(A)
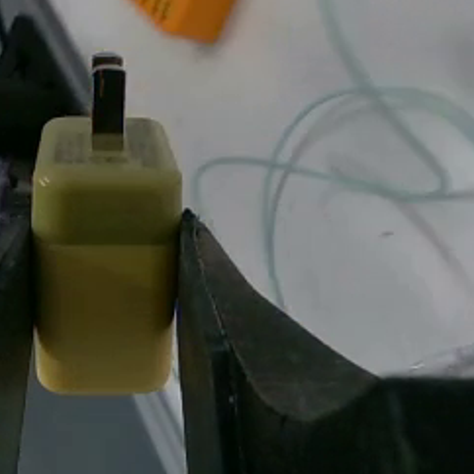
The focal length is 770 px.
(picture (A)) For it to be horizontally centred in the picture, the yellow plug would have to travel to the right.
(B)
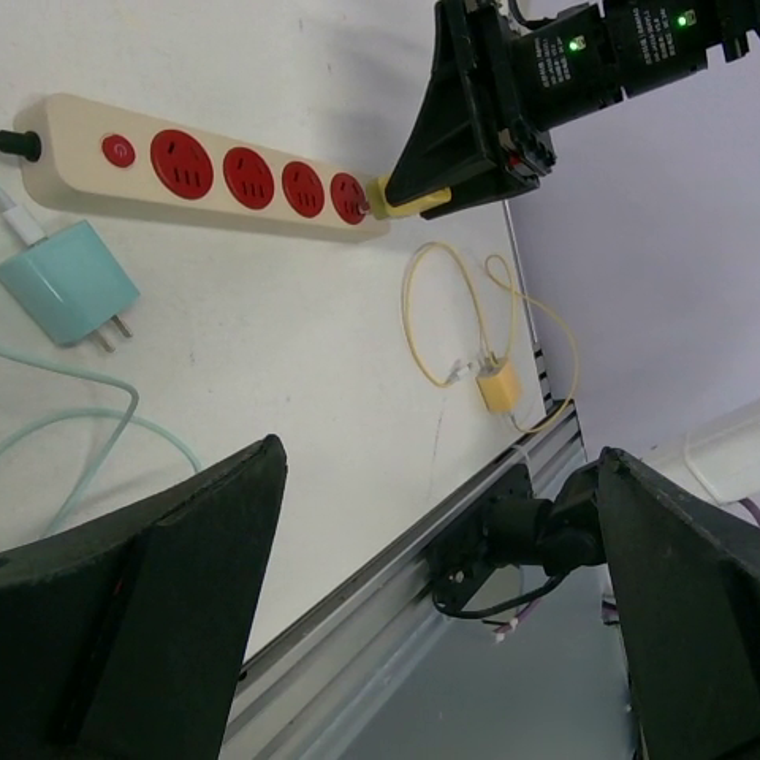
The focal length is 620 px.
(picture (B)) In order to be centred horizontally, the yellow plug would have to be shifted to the left.
